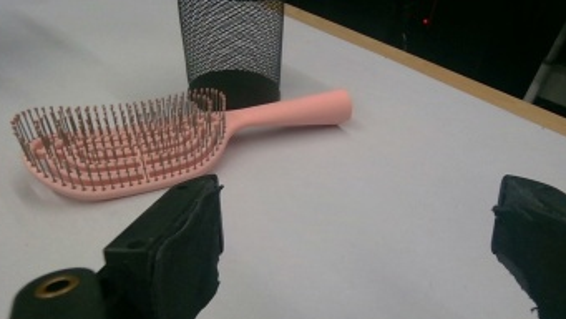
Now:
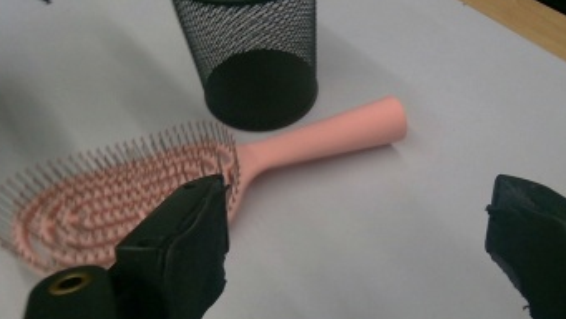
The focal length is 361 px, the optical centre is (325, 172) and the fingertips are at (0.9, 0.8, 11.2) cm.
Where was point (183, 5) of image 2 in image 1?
out of view
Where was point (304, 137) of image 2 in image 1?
[274, 107]
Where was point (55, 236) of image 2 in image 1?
[63, 160]
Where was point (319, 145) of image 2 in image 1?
[286, 114]
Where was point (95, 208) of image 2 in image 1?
[97, 147]
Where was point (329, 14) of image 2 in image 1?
[288, 55]
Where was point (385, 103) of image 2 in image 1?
[335, 92]
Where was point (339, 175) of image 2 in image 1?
[301, 141]
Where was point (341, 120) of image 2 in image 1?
[301, 101]
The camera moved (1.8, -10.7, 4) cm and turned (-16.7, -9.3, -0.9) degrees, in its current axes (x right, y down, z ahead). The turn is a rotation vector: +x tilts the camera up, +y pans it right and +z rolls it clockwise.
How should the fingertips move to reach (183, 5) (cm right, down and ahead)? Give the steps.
Match in image 1: out of view, so can't triangulate
Depth by eye ≈ 18.0 cm
Right of the camera = (x − centre x) × depth / focal length = (183 − 325) × 18.0 / 361 = -7.1 cm
Down from the camera = (y − centre y) × depth / focal length = (5 − 172) × 18.0 / 361 = -8.3 cm
From the fingertips = (right, down, depth) − fingertips = (-7.1, -8.3, 18.0) − (0.9, 0.8, 11.2) = (-8.0, -9.1, 6.8) cm
Would the fingertips close on that exact spot? no
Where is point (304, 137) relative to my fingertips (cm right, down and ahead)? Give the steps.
Match in image 1: (274, 107)
Lens distortion: small
Corrected for the turn = (274, 107) rotated by (16.7, 9.3, 0.9) degrees = (333, -11)
Parallax in y = -11 − 137 = -148 px
Pixels from centre = -11 − 172 = -183 px
Depth = (focal length × move down − pixels from centre × move ahead) / parallax = (361 × (-10.7) − (-183) × 4) / (-148) = (-3862.7 − (-732)) / (-148) = -3130.7 / (-148) = 21.2 cm
Right of the camera = (x − centre x) × depth / focal length = (304 − 325) × 21.2 / 361 = -1.2 cm
Down from the camera = (y − centre y) × depth / focal length = (137 − 172) × 21.2 / 361 = -2.1 cm
From the fingertips = (right, down, depth) − fingertips = (-1.2, -2.1, 21.2) − (0.9, 0.8, 11.2) = (-2.1, -2.9, 10.0) cm
Would the fingertips close on that exact spot? no
